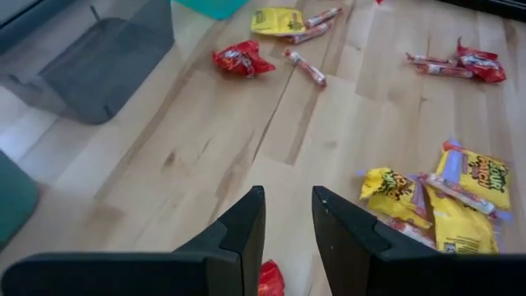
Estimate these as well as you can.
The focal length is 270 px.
Picture a shutter sliding up over the image from the bottom. Which gets covered first: the red packet located at (240, 59) or the red sweet?

The red sweet.

Which of the red sweet or the red packet located at (240, 59) could a straight wire from the camera reach using the shorter length?

The red sweet.

